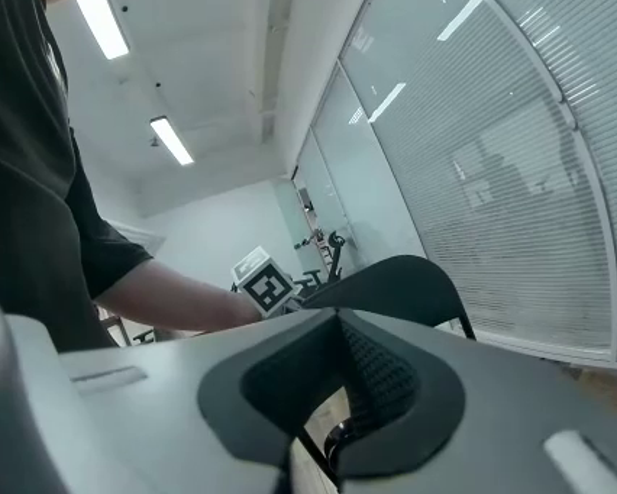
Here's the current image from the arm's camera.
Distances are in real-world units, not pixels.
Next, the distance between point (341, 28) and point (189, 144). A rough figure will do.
roughly 334 cm
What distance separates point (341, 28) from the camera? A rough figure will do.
About 117 cm from the camera.
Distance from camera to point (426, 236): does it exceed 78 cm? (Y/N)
Y.
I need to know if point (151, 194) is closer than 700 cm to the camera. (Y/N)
Y.
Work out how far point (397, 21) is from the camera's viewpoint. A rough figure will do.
The camera is 77 cm from point (397, 21).
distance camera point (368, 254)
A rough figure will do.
The camera is 242 cm from point (368, 254).
